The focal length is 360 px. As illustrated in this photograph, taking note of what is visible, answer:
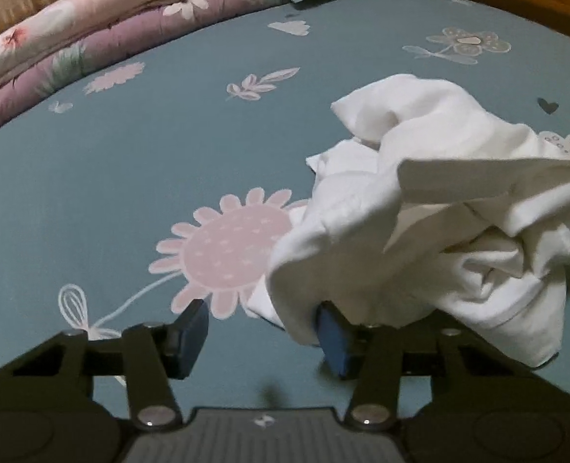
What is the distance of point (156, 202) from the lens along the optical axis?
1.166 ft

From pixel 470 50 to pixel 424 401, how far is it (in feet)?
1.876

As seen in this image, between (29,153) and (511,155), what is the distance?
67.5 centimetres

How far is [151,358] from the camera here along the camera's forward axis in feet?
0.265

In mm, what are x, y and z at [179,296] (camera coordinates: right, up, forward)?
(-80, -50, 271)

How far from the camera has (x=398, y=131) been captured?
0.694 ft

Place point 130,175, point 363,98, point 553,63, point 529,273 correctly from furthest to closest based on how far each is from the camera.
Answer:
point 553,63 > point 130,175 > point 363,98 > point 529,273

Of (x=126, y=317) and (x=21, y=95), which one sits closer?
(x=126, y=317)

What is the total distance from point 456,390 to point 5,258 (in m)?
0.450

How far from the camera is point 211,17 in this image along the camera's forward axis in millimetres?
821

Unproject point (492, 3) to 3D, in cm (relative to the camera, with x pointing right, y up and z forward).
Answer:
(54.8, 58.2, 69.8)

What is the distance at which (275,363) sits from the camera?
22.5 cm

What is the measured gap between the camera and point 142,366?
0.252 feet

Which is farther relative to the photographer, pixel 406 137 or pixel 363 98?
pixel 363 98

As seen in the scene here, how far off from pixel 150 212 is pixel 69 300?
119 millimetres

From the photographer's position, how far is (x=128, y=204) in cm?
36.1

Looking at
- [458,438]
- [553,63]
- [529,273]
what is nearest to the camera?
[458,438]

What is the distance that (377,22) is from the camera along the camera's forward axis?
65.2 centimetres

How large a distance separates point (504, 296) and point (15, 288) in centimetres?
41.7

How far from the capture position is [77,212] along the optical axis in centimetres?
36.8

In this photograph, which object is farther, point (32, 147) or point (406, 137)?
point (32, 147)

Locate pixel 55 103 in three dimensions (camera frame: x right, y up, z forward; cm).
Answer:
(-50.8, 28.5, 66.7)

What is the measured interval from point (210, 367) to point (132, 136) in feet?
1.188
